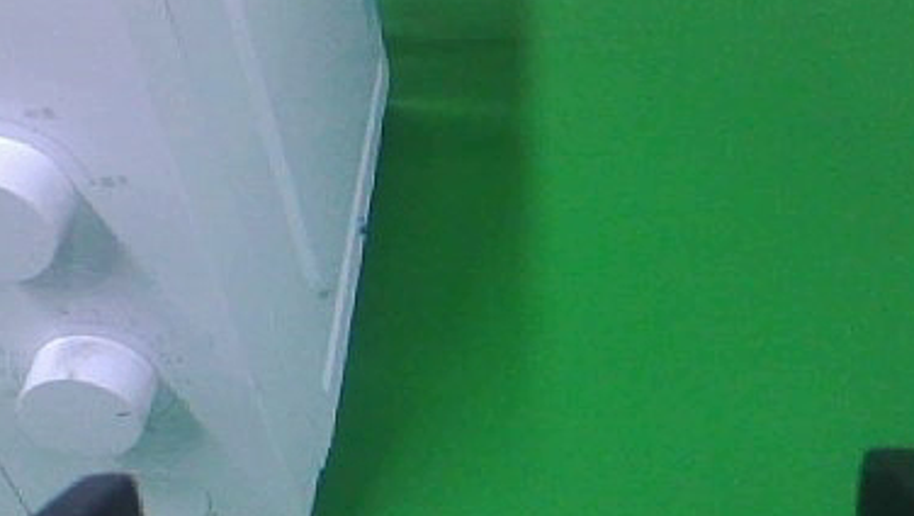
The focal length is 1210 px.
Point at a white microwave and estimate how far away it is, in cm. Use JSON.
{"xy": [47, 52], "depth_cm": 29.0}
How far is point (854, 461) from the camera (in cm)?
43.6
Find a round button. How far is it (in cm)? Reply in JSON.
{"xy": [88, 388], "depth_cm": 34.0}
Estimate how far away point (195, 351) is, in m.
0.355
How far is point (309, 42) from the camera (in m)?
0.461
